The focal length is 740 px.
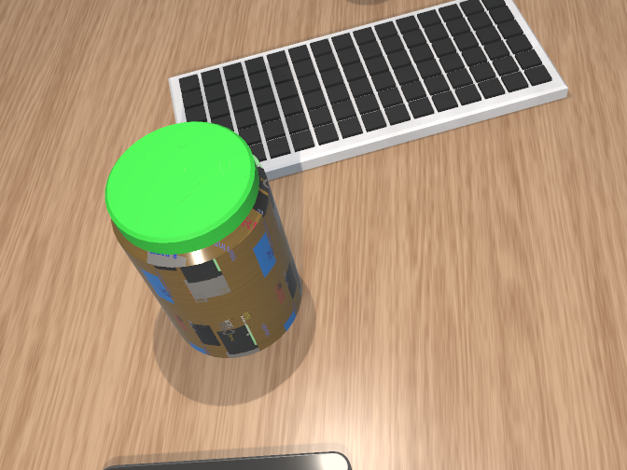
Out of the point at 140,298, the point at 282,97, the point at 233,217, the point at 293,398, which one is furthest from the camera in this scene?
the point at 282,97

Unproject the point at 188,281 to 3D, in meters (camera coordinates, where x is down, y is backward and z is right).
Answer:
(0.025, -0.403, -0.068)

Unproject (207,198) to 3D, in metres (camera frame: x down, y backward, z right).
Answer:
(-0.019, -0.389, -0.055)

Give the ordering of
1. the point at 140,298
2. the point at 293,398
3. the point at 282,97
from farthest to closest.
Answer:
the point at 282,97
the point at 140,298
the point at 293,398

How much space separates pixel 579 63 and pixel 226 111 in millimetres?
287

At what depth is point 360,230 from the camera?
0.532m

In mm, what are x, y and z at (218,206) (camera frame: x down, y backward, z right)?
(-15, -384, -49)

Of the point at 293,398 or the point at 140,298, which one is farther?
the point at 140,298

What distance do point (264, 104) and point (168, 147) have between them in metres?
0.197

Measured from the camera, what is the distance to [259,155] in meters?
0.564

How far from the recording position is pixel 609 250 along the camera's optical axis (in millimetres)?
493

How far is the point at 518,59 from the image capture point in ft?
1.905

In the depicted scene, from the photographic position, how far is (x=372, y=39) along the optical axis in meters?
0.618

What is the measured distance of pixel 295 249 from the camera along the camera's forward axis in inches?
20.94

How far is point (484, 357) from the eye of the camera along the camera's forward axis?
1.523 feet

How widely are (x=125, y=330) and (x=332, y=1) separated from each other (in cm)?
35.6

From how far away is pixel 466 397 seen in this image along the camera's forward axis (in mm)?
451

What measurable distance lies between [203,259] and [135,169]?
6.5cm

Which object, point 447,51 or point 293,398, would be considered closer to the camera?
point 293,398

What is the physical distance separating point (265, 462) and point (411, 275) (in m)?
0.158

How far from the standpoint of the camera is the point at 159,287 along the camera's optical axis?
42.1 cm

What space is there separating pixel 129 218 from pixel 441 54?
1.048 ft
